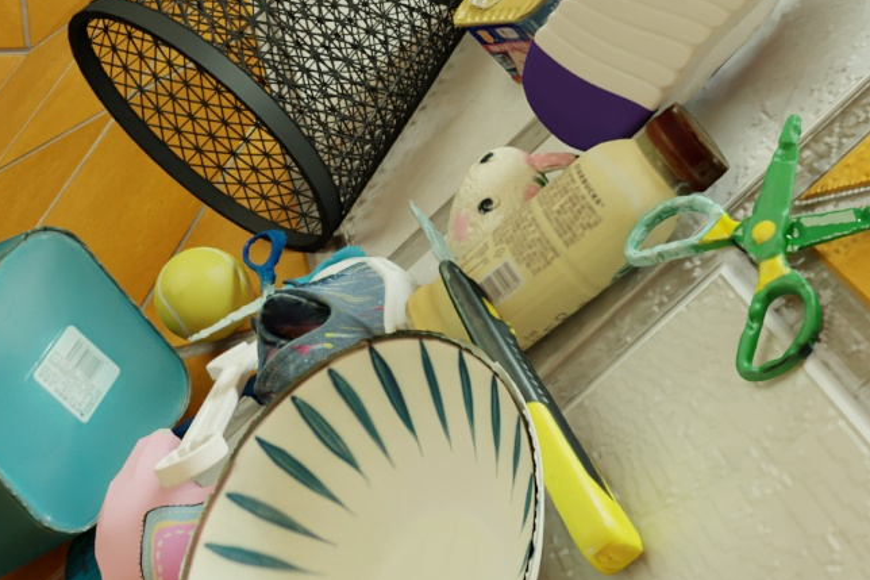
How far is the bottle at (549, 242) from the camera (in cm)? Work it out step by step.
Edges: (430, 330), (675, 105)
Physical size across the line of sight ≈ 15.5 cm
Size in the image = √((675 - 430)² + (330 - 105)²) = 333 px
Focal length ≈ 1240 px
Distance from the camera = focal length · physical size / size in the image = 1240 · 15.5 / 333 = 57.7 cm
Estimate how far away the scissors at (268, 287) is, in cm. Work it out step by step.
Edges: (180, 351), (359, 246)
Physical size across the line of sight ≈ 13.3 cm
Size in the image = √((359 - 180)² + (351 - 246)²) = 208 px
Distance from the camera = focal length · physical size / size in the image = 1240 · 13.3 / 208 = 79.3 cm
